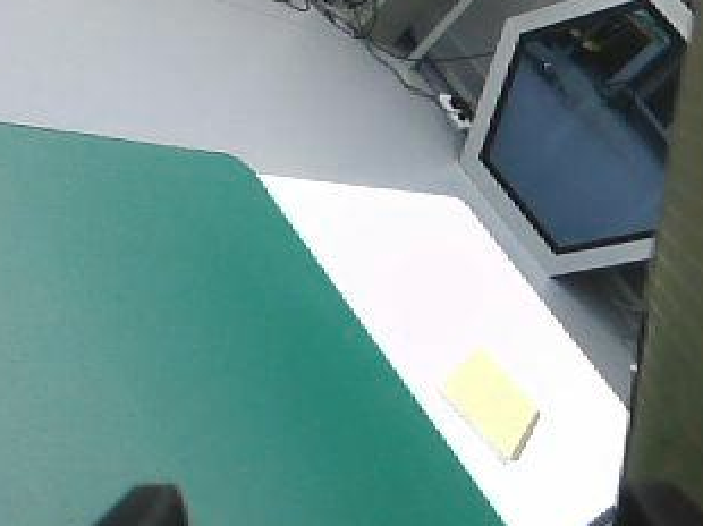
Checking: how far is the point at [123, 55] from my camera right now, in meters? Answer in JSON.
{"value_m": 3.133}

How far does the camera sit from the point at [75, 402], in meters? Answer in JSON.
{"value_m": 0.657}

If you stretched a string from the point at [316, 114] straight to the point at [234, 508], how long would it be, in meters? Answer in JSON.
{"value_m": 3.229}

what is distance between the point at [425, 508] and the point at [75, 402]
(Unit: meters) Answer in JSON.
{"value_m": 0.307}

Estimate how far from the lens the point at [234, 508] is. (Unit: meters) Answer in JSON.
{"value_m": 0.692}

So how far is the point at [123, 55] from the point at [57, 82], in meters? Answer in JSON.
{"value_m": 0.384}

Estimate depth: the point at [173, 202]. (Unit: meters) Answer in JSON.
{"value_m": 0.897}

